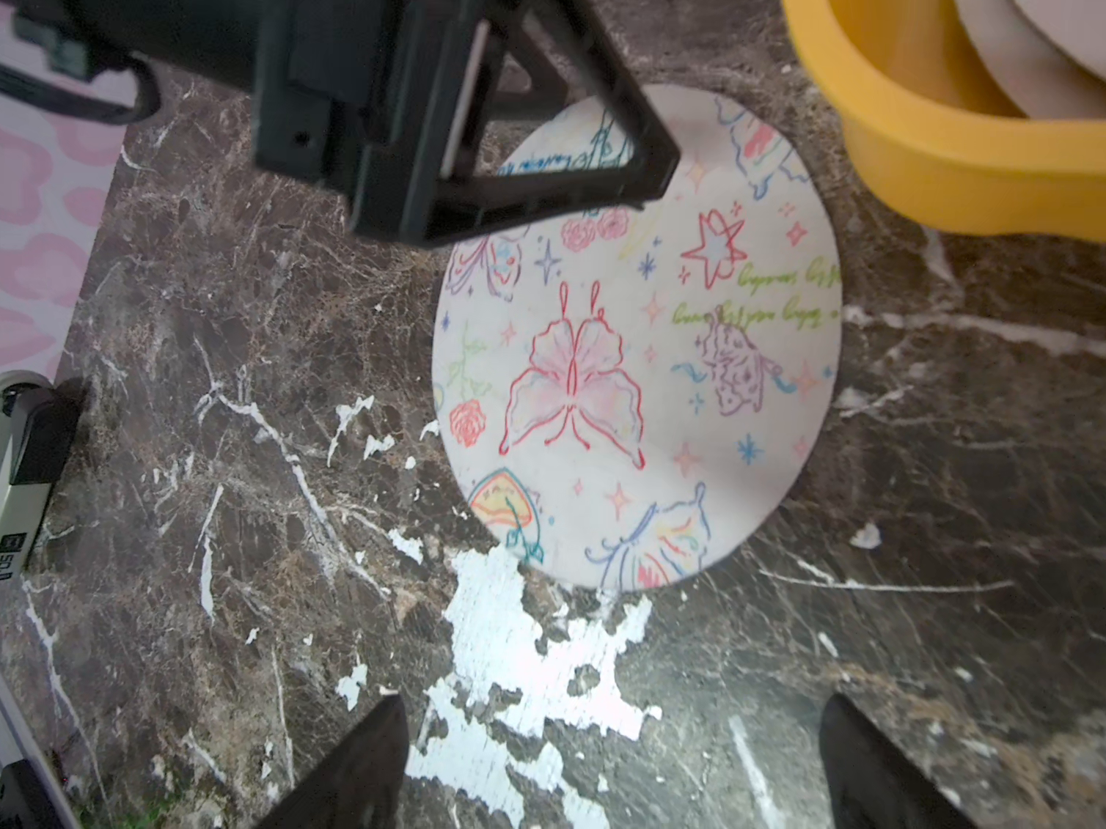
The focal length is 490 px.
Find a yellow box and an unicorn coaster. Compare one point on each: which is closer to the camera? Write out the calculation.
Yellow box: pixel (969, 167), depth ~ 8.6 cm
Unicorn coaster: pixel (636, 339), depth ~ 18.8 cm
Compare the depths: 8.6 < 18.8
Closer: yellow box
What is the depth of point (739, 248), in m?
0.175
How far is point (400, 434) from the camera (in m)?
0.235
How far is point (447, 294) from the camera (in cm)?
23.2
